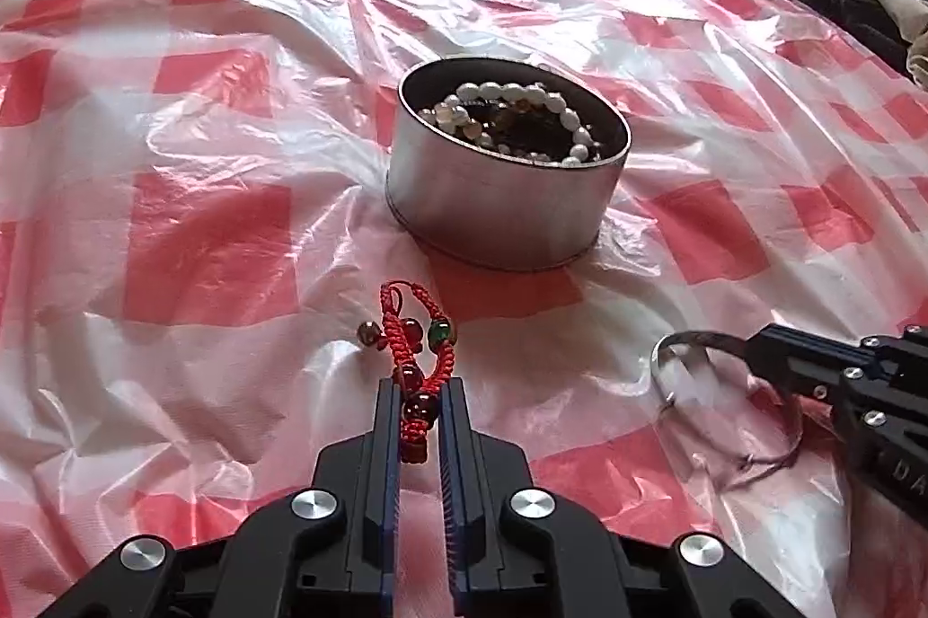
Question: Edge to edge, how wide is the round metal tin? I need it in cm. Return JSON.
Answer: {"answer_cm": 8.8}

Question: The red-checked plastic sheet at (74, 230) and the round metal tin at (507, 162): distance? I need it in cm. Return JSON.
Answer: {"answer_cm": 14.8}

